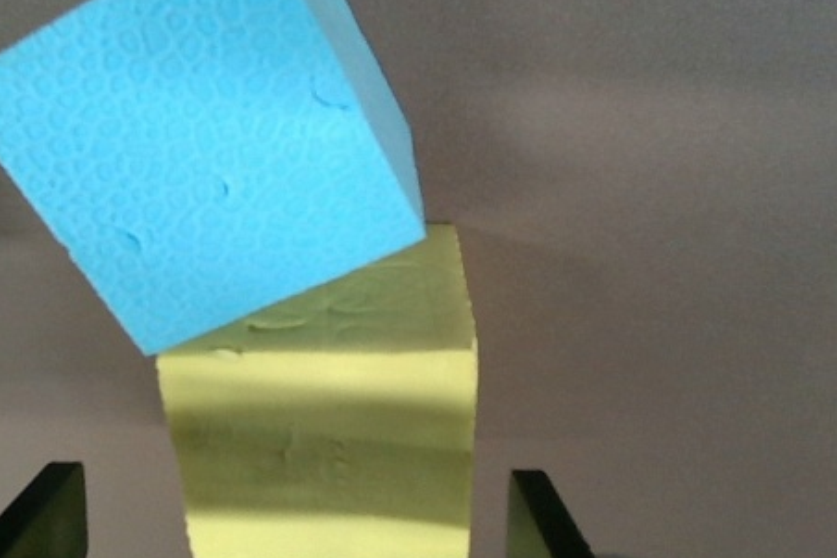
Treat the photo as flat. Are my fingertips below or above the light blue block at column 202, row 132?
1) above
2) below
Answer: 2) below
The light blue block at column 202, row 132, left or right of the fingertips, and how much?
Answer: Left by 1.2 cm
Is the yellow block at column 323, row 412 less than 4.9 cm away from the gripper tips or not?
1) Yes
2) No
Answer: 1) Yes
